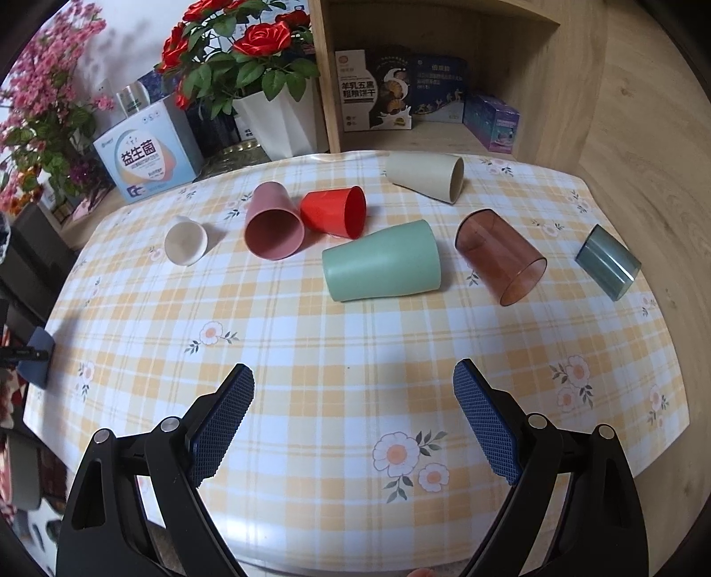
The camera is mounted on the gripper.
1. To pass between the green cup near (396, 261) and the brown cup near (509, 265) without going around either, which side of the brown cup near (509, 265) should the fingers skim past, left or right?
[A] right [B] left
B
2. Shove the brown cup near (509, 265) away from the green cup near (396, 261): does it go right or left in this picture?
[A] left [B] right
B
